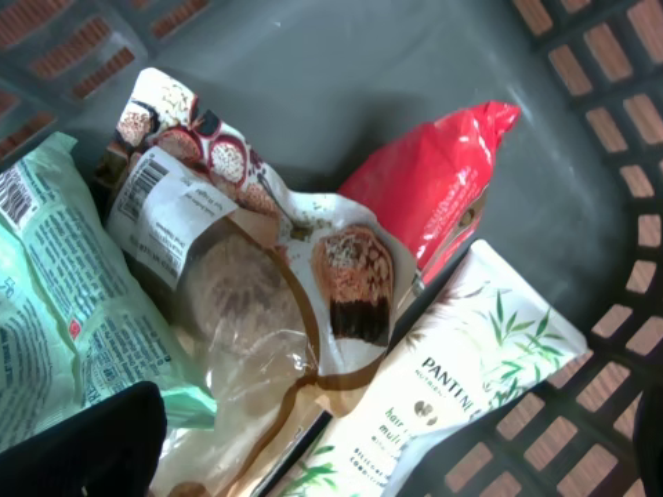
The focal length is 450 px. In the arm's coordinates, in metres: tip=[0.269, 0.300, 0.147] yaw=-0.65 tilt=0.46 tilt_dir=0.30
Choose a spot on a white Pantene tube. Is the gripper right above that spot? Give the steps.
White Pantene tube: pixel (491, 340)
Going straight down, the gripper lands at: (347, 343)
Gap right in the image ~ 0.075 m
Gap up in the image ~ -0.018 m
Image right, in the arm's axes = (cos(yaw), sin(yaw)) = (cos(-0.65), sin(-0.65)) = (0.796, -0.605)
Image up, in the arm's axes = (-sin(yaw), cos(yaw)) = (0.605, 0.796)
Move = gap right * image right + gap up * image up = 0.075 * (0.796, -0.605) + (-0.018) * (0.605, 0.796) = (0.049, -0.060) m
New position = tip + move = (0.269, 0.300) + (0.049, -0.060) = (0.318, 0.240) m
Distance to move = sqrt(0.049**2 + (-0.060)**2) = 0.077 m
Lined up (within 0.02 m)? 0.077 >= 0.02, so no
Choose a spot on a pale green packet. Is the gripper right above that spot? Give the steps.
Pale green packet: pixel (26, 311)
Going straight down, the gripper lands at: (347, 343)
Gap right in the image ~ -0.104 m
Gap up in the image ~ 0.006 m
Image right, in the arm's axes = (cos(yaw), sin(yaw)) = (cos(-0.65), sin(-0.65)) = (0.796, -0.605)
Image up, in the arm's axes = (-sin(yaw), cos(yaw)) = (0.605, 0.796)
Move = gap right * image right + gap up * image up = -0.104 * (0.796, -0.605) + 0.006 * (0.605, 0.796) = (-0.079, 0.068) m
New position = tip + move = (0.269, 0.300) + (-0.079, 0.068) = (0.190, 0.368) m
Distance to move = sqrt((-0.079)**2 + 0.068**2) = 0.104 m
Lined up (within 0.02 m)? 0.104 >= 0.02, so no
